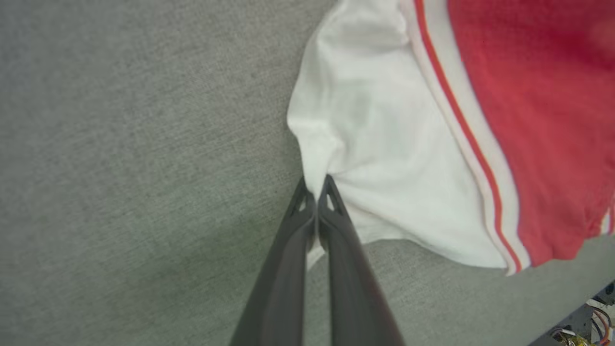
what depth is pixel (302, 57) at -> 10.5 cm
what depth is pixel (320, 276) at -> 11.6 cm
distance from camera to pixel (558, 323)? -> 15.6 cm
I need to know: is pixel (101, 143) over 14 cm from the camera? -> no
